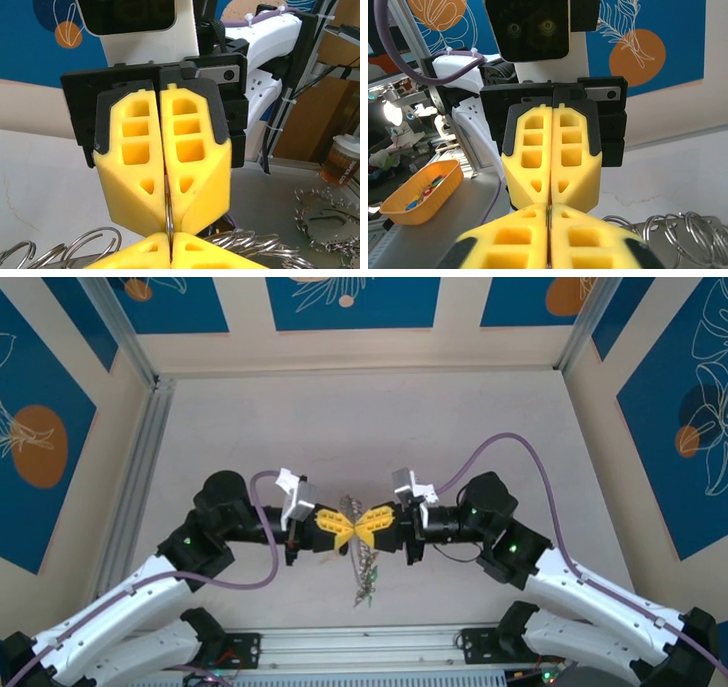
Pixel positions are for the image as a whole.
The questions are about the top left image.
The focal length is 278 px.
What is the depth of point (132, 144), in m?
0.104
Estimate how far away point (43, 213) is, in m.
0.501
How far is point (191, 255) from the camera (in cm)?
7.4
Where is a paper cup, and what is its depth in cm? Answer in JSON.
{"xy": [344, 158], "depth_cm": 73.4}
